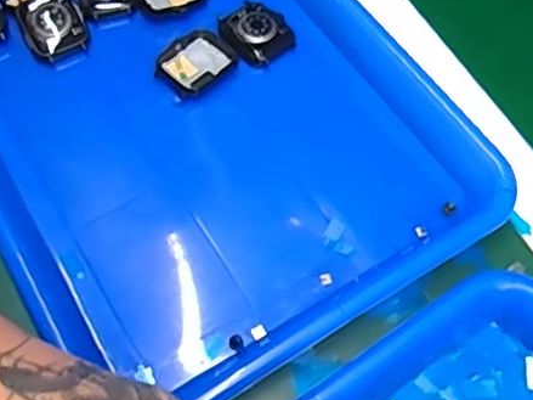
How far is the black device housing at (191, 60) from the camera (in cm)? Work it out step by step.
Opposite edges: (167, 84), (221, 39)
Actual size ≈ 4.4 cm
Size in pixels = √((221 - 167)² + (84 - 39)²) = 70 px
Focal length ≈ 680 px
Distance = focal length · actual size / size in pixels = 680 · 4.4 / 70 = 42.7 cm
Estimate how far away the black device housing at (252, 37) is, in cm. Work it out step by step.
Opposite edges: (244, 2), (282, 56)
Actual size ≈ 4.2 cm
Size in pixels = √((282 - 244)² + (56 - 2)²) = 66 px
Distance = focal length · actual size / size in pixels = 680 · 4.2 / 66 = 43.3 cm
